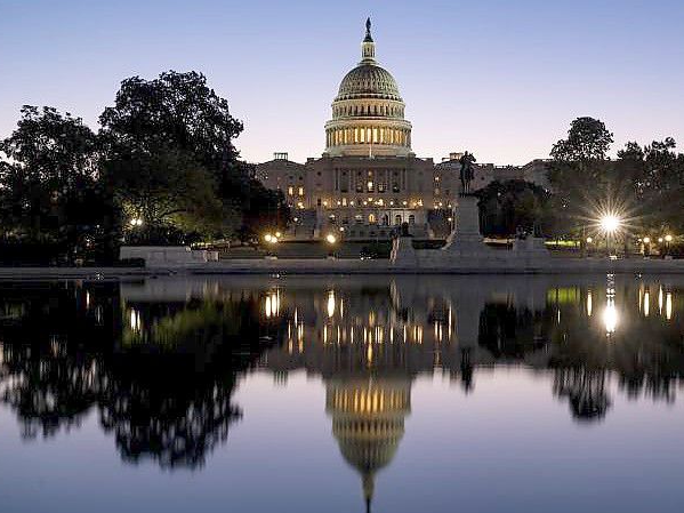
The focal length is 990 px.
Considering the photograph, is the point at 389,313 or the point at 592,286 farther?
the point at 592,286

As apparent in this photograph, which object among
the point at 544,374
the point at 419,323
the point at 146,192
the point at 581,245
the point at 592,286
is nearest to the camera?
the point at 544,374

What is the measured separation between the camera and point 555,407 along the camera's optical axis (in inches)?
499

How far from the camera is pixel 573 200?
77.5m

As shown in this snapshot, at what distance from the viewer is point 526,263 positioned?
2202 inches

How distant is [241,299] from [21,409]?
62.8ft

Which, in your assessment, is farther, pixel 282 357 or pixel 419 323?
pixel 419 323

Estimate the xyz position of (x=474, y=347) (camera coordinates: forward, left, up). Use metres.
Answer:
(18.50, -2.48, -1.71)

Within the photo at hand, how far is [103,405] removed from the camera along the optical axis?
41.9 ft

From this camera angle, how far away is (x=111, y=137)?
63191 millimetres

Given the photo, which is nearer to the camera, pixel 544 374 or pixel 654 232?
pixel 544 374

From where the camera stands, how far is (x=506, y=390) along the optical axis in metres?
14.0

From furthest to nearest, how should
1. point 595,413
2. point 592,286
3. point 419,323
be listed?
point 592,286 → point 419,323 → point 595,413

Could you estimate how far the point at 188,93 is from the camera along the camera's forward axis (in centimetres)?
7044

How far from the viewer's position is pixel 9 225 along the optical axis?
58695mm

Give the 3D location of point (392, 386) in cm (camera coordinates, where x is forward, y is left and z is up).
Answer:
(1412, -72, -186)

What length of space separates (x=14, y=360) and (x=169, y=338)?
369 cm

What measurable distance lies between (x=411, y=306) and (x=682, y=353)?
12270mm

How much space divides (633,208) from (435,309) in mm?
49776

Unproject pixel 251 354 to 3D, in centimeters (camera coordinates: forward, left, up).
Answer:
(1752, 159, -173)

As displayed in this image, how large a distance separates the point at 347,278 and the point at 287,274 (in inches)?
192

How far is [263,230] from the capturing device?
255 feet

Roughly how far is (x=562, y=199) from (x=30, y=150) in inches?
1615
